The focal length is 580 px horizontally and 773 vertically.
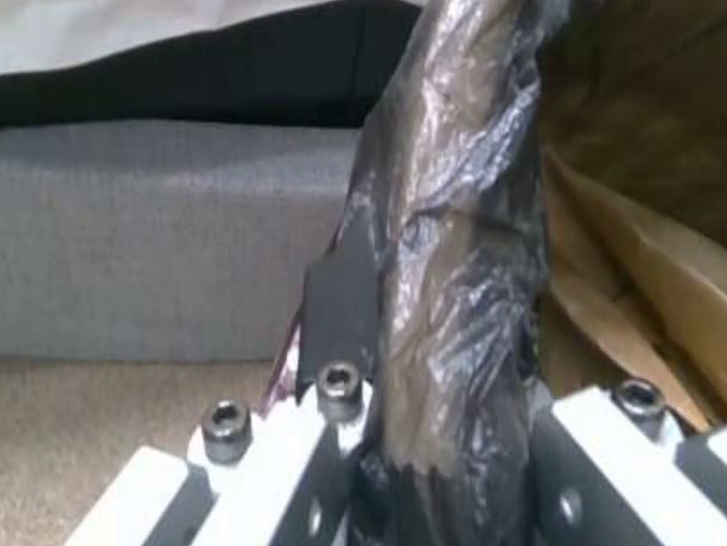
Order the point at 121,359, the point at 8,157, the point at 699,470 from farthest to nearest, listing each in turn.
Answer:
the point at 121,359 > the point at 8,157 > the point at 699,470

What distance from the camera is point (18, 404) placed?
0.482 m

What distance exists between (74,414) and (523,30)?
0.488m

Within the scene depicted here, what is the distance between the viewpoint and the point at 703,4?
179 millimetres

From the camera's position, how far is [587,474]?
8.7 centimetres

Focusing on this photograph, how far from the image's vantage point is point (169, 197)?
390 millimetres

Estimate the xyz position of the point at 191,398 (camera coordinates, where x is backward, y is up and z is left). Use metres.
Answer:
(-0.523, -0.084, 0.157)

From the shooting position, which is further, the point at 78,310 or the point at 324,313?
the point at 78,310

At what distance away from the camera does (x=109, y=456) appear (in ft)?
1.581

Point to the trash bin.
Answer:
[457,242]

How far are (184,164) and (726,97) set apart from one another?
305 mm

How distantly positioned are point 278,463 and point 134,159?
1.081 ft

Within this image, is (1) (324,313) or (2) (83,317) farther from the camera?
(2) (83,317)

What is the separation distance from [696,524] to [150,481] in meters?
0.074

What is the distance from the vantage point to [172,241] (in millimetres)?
415

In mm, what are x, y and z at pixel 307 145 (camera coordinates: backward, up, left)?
(-389, 66, 39)

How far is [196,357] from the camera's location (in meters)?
0.501

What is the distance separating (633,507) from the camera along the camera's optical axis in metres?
0.078
